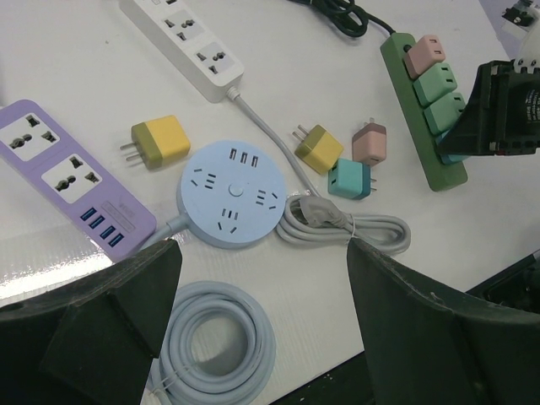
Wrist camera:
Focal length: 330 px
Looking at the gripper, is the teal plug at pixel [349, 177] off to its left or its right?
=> Right
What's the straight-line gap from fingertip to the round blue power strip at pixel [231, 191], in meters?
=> 0.179 metres
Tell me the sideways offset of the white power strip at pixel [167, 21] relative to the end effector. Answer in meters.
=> Left 0.112 metres
